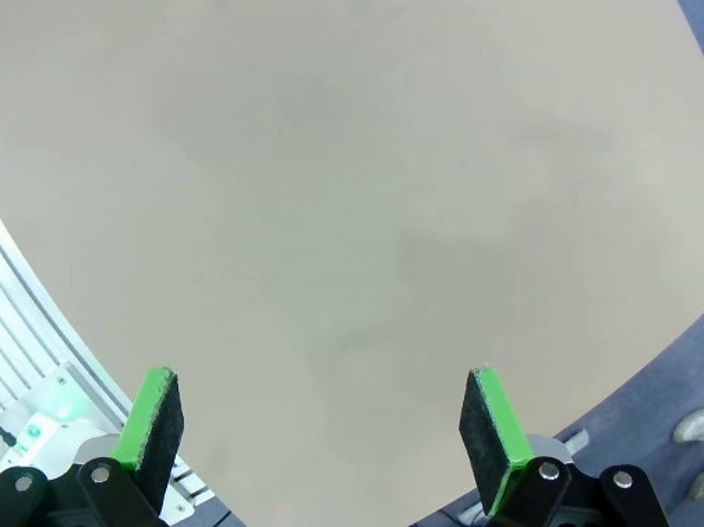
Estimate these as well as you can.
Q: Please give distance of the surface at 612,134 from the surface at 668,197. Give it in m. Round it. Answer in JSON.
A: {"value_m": 0.09}
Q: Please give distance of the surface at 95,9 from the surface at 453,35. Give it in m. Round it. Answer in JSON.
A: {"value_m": 0.27}
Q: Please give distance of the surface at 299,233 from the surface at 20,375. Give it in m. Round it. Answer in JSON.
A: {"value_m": 0.42}
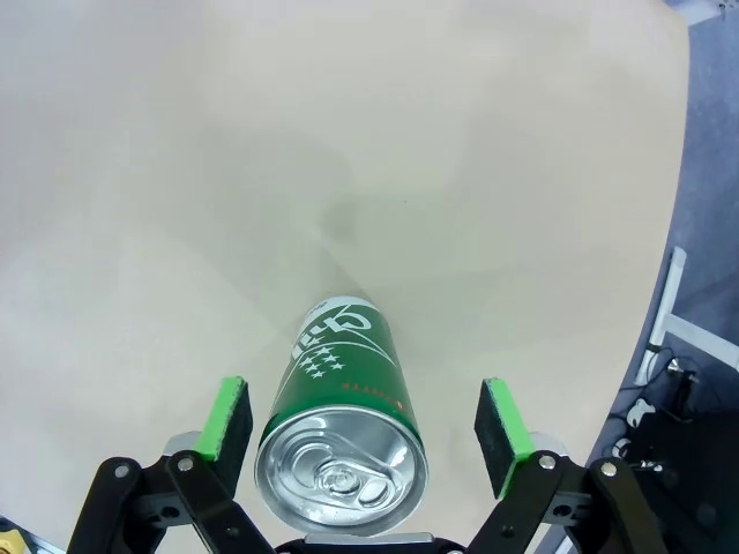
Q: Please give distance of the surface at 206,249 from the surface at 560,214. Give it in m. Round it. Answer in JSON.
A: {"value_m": 0.22}
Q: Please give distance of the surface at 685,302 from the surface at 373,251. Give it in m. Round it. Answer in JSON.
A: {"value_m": 1.44}
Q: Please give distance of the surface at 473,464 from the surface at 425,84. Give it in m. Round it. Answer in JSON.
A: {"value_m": 0.26}
